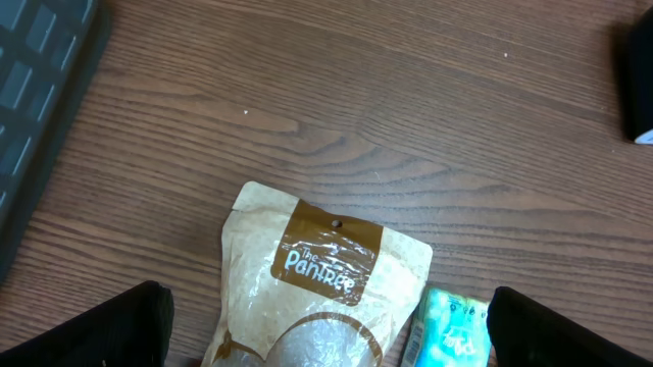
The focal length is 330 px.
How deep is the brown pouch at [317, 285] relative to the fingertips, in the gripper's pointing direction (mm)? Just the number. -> 103
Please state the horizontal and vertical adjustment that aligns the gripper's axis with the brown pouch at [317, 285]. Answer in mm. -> left by 6; down by 91
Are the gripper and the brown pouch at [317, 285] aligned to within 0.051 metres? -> no
